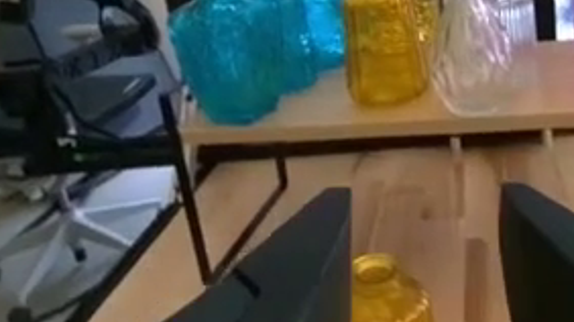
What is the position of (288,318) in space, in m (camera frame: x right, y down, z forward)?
(0.000, 0.015, 0.065)

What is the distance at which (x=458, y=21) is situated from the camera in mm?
470

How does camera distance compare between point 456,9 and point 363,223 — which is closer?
point 456,9

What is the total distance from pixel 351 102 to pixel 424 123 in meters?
0.08

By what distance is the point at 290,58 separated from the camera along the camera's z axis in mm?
599

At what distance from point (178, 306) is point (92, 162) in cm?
42.7

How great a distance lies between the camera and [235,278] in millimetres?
75

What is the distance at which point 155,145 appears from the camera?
942 mm

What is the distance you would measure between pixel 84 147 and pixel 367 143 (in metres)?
0.40

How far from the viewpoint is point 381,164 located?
0.78 meters

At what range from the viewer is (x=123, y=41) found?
111.2 centimetres

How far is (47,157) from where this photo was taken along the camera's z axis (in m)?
0.96

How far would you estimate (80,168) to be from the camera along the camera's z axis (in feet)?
3.16

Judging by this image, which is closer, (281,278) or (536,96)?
(281,278)

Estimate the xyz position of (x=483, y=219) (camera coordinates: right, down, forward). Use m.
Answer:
(0.187, 0.055, 0.618)

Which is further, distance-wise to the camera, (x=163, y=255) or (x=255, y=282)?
(x=163, y=255)

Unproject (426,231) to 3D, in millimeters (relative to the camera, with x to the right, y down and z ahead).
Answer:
(132, 65, 619)

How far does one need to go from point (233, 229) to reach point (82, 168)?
355 mm

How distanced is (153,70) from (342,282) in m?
2.35

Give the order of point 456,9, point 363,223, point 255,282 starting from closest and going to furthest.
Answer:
point 255,282, point 456,9, point 363,223

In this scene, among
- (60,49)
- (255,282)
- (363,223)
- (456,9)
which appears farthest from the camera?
(60,49)

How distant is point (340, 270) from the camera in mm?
83

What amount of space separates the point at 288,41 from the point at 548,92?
0.768ft
